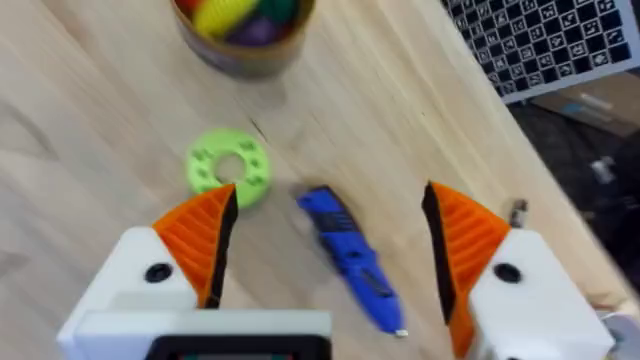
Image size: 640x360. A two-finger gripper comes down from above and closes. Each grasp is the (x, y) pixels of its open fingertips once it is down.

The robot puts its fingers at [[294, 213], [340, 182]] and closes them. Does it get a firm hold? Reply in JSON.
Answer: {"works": false, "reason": "off_balance"}

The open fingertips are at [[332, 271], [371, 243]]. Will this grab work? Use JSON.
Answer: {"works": true}

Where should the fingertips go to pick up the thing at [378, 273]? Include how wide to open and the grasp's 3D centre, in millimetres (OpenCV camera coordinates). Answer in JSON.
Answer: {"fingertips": [[330, 274], [374, 242]], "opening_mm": 70, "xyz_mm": [36, 105, 461]}

